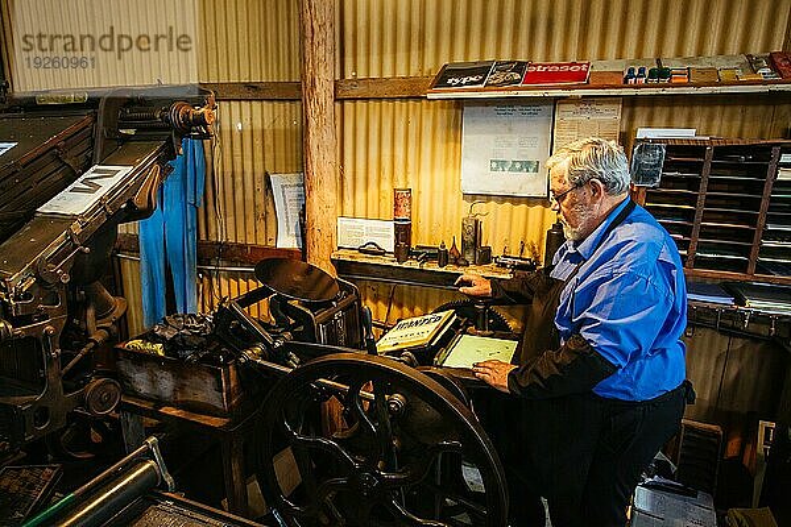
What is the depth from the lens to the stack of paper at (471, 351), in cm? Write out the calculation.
Edges: (443, 351), (512, 359)
Real size parallel to the image plane ≈ 27.9 cm
Size in the image = sqrt((512 - 443)^2 + (359 - 351)^2) = 69 px
Focal length ≈ 520 px
Depth = focal length * real size / size in the image = 520 * 27.9 / 69 = 210.3 cm
